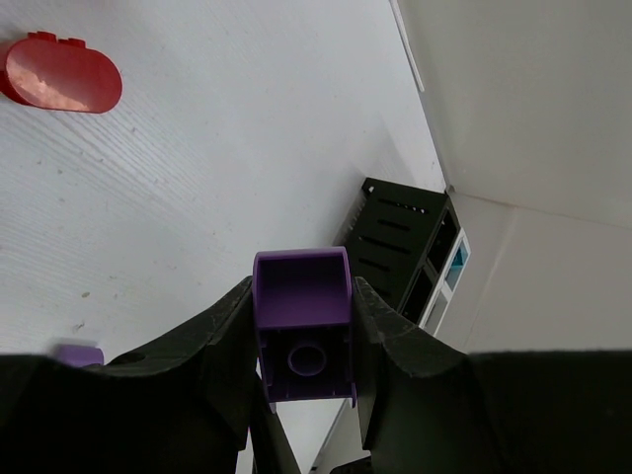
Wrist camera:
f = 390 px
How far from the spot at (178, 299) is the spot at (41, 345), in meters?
0.116 meters.

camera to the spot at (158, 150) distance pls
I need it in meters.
0.320 meters.

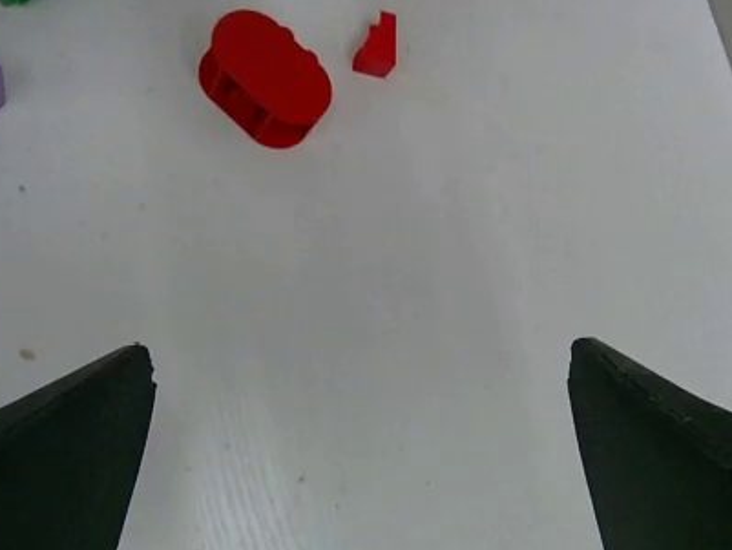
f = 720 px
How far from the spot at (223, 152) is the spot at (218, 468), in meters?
0.146 meters.

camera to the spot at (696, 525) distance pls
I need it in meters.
0.088 meters.

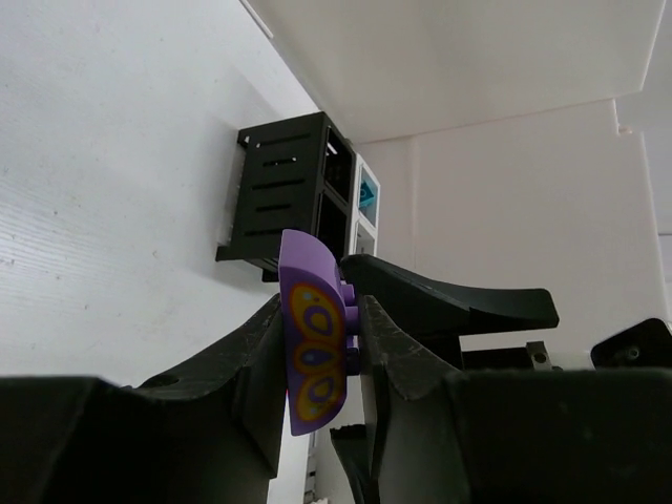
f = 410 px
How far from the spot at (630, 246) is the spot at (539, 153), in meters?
0.230 meters.

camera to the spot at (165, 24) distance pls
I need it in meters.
0.449 meters.

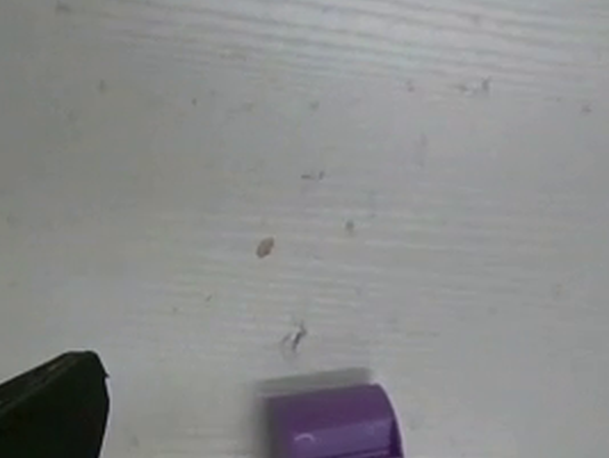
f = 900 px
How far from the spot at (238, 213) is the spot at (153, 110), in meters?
0.034 meters.

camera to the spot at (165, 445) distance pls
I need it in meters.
0.244 meters.

